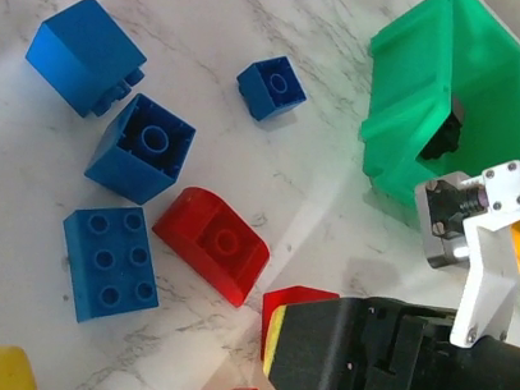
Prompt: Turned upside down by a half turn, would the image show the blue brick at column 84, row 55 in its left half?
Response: no

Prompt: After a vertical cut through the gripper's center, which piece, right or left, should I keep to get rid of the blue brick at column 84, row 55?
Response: right

